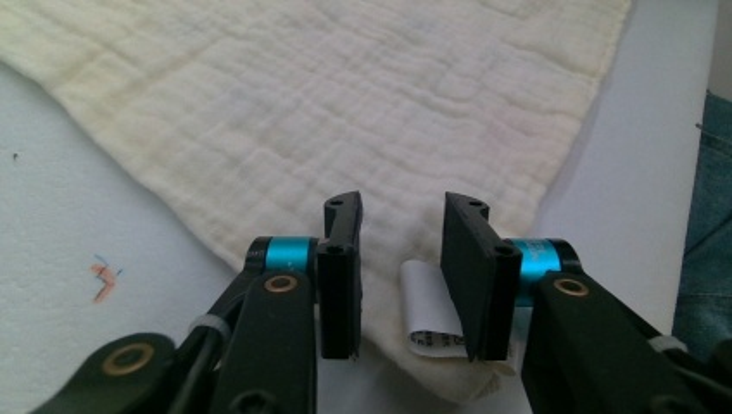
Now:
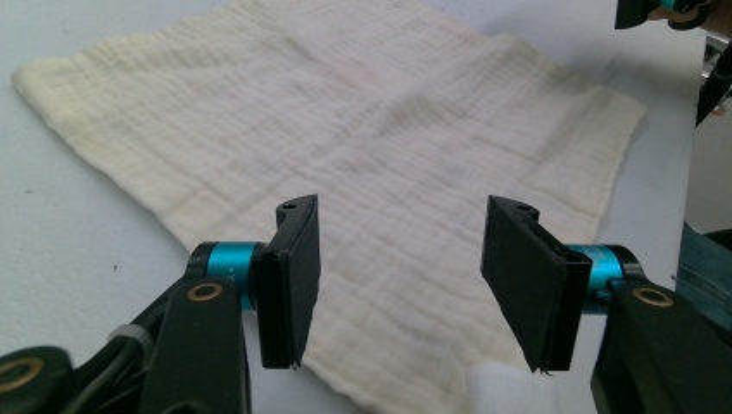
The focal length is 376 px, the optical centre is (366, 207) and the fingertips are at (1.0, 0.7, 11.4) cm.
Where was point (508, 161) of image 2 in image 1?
[487, 17]
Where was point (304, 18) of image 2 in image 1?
out of view
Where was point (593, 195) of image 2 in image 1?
[593, 51]
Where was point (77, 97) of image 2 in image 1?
out of view
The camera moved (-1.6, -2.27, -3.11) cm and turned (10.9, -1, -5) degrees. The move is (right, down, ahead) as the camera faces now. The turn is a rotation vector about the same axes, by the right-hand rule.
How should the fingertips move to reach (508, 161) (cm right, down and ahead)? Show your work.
Match in image 1: (487, 17)
Lens distortion: small
With the camera's turn undone = (487, 17) rotated by (-10.9, 1, 5) degrees = (498, 109)
Shift in y = 109 - 161 = -52 px
Pixels from centre = 109 - 207 = -98 px
Depth = (focal length * move down - pixels from centre * move ahead) / shift = (376 * (-2.27) - (-98) * (-3.11)) / (-52) = (-853.52 - 304.78) / (-52) = -1158.3 / (-52) = 22.3 cm
Right of the camera = (x - centre x) * depth / focal length = (508 - 366) * 22.3 / 376 = 8.4 cm
Down from the camera = (y - centre y) * depth / focal length = (161 - 207) * 22.3 / 376 = -2.7 cm
From the fingertips = (right, down, depth) - fingertips = (8.4, -2.7, 22.3) - (1.0, 0.7, 11.4) = (7.4, -3.4, 10.9) cm
Between the fingers? no
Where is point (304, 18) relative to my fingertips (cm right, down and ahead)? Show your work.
Match in image 1: out of view, so can't triangulate
Depth ~ 29.4 cm
Right of the camera = (x - centre x) * depth / focal length = (304 - 366) * 29.4 / 376 = -4.8 cm
Down from the camera = (y - centre y) * depth / focal length = (18 - 207) * 29.4 / 376 = -14.8 cm
From the fingertips = (right, down, depth) - fingertips = (-4.8, -14.8, 29.4) - (1.0, 0.7, 11.4) = (-5.8, -15.5, 18.0) cm
Between the fingers? no
